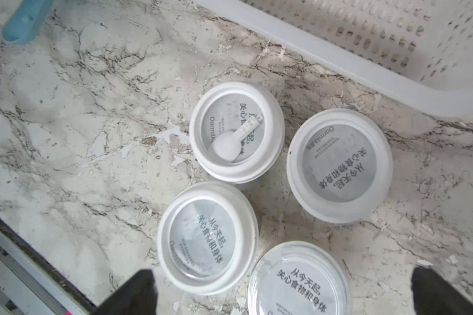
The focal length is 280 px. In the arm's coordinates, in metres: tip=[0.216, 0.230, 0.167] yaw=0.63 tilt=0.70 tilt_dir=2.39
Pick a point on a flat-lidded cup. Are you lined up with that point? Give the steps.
Flat-lidded cup: at (299, 303)
Going straight down, the gripper lands at: (301, 240)
Error right in the picture ≈ -0.002 m
Error up in the picture ≈ -0.036 m
Picture right, in the arm's axes = (cos(yaw), sin(yaw)) = (cos(0.63), sin(0.63)) = (0.808, 0.589)
Picture up, in the arm's axes = (-sin(yaw), cos(yaw)) = (-0.589, 0.808)
Move = error right × picture right + error up × picture up = -0.002 × (0.808, 0.589) + (-0.036) × (-0.589, 0.808) = (0.020, -0.030) m
New position = tip + move = (0.216, 0.230) + (0.020, -0.030) = (0.236, 0.200) m
Distance to move = √(0.020² + (-0.030)²) = 0.036 m
Lined up (within 0.02 m)? 0.036 ≥ 0.02, so no
